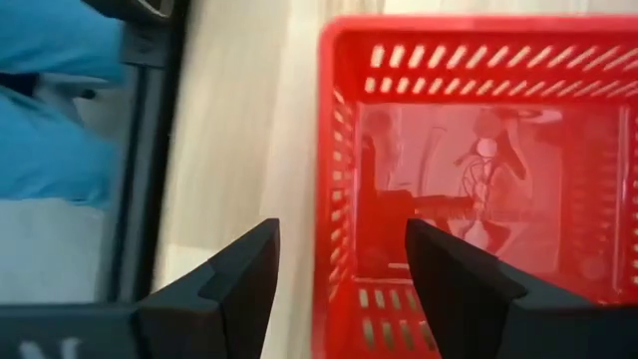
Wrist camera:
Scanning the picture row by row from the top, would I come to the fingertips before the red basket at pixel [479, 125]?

No.

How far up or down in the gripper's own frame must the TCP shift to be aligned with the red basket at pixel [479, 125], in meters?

Move the gripper 0.027 m up.

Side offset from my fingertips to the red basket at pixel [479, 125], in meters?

0.066 m to the right.

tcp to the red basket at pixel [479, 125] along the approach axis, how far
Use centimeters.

About 5.6 cm along the axis.

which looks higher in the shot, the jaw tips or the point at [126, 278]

In the shot, the jaw tips appear higher than the point at [126, 278].

